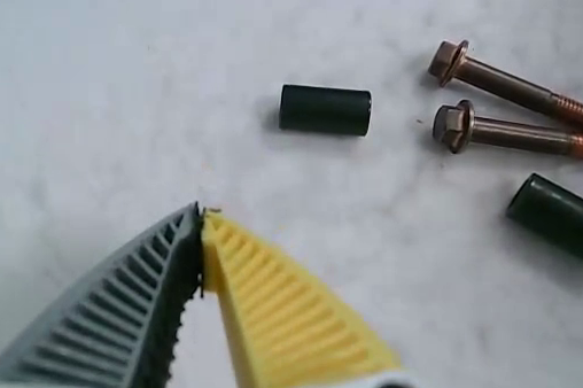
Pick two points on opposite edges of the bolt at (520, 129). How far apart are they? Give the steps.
True size ≈ 5.0 cm
Edge pixels: (434, 125), (579, 133)
Size in the image = sqrt((579 - 434)^2 + (133 - 125)^2) = 145 px
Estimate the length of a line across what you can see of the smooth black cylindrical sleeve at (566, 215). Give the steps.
True size ≈ 1.7 cm
Edge pixels: (552, 243), (577, 196)
Size in the image = sqrt((577 - 552)^2 + (243 - 196)^2) = 53 px
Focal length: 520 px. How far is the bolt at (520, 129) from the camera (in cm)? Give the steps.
Distance = focal length * true size / size in the image = 520 * 5.0 / 145 = 17.9 cm
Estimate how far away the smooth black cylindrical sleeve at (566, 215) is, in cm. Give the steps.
Distance = focal length * true size / size in the image = 520 * 1.7 / 53 = 16.7 cm
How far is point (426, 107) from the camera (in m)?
0.200
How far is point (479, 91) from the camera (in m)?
0.203
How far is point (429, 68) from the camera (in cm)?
20.4
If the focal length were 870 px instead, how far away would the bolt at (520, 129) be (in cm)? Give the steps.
Distance = focal length * true size / size in the image = 870 * 5.0 / 145 = 30.0 cm
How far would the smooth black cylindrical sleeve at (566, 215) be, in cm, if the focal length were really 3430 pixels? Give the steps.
Distance = focal length * true size / size in the image = 3430 * 1.7 / 53 = 110.0 cm
